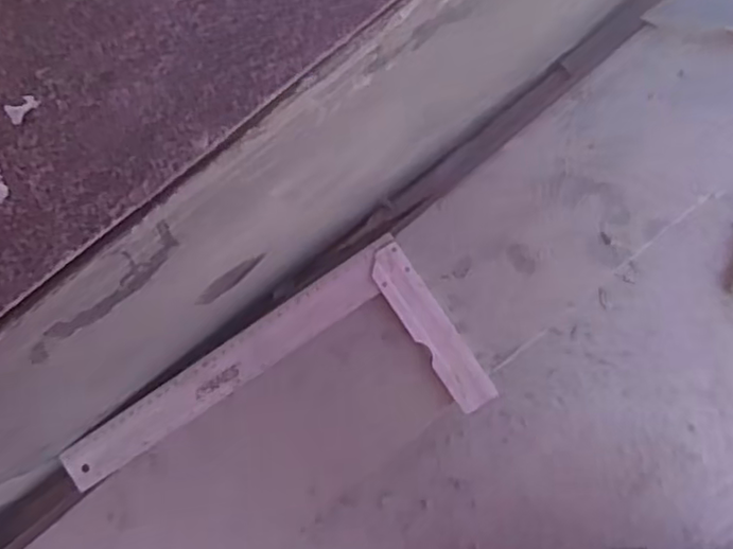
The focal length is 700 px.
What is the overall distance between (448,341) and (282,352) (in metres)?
0.144

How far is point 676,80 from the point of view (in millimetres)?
606

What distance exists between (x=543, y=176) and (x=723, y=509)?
0.361m

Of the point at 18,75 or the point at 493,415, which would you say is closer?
the point at 18,75

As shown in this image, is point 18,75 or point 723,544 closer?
point 18,75

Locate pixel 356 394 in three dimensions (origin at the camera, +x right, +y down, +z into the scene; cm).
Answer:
(-0.9, 10.8, 62.7)

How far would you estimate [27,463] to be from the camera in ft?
1.880

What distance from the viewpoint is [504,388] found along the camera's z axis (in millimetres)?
683

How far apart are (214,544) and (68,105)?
0.499 metres

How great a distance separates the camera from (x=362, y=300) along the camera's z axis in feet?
1.977

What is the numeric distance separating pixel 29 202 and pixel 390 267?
0.353m

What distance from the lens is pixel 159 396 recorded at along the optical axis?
0.612m

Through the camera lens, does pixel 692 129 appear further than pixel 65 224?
Yes

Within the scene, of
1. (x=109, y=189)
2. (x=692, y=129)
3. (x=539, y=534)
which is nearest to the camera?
(x=109, y=189)

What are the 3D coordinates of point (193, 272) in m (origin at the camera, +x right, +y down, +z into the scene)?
(-0.104, -0.001, 0.415)

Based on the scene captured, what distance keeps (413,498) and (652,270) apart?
31.9 centimetres

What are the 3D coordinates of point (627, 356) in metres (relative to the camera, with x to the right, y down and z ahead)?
(0.251, 0.079, 0.682)

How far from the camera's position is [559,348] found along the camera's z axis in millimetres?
684

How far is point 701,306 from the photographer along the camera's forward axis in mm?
675

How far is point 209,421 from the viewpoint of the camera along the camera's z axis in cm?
61.6

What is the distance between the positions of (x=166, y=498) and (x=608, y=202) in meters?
0.470

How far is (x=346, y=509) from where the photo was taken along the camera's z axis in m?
0.689

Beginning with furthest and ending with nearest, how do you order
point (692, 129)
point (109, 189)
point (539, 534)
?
point (539, 534) > point (692, 129) > point (109, 189)
